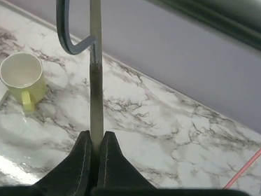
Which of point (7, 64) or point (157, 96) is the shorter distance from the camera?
point (7, 64)

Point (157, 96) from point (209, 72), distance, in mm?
138 mm

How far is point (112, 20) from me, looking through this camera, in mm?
599 mm

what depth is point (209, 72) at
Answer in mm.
592 mm

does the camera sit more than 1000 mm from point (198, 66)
no

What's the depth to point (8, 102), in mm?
607 mm

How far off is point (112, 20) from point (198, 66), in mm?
210 mm

